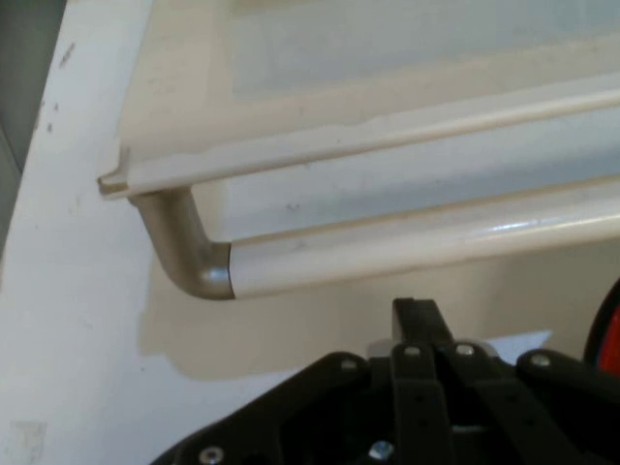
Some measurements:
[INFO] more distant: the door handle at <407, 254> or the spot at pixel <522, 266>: The spot at pixel <522, 266>.
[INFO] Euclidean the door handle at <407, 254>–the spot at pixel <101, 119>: 23.0cm.
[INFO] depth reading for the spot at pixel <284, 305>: 28.6cm.
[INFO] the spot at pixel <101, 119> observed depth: 34.9cm.
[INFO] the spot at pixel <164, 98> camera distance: 19.8cm.
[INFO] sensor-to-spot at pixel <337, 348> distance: 27.4cm.
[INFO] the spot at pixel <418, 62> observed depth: 33.1cm.
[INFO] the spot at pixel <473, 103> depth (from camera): 16.6cm.
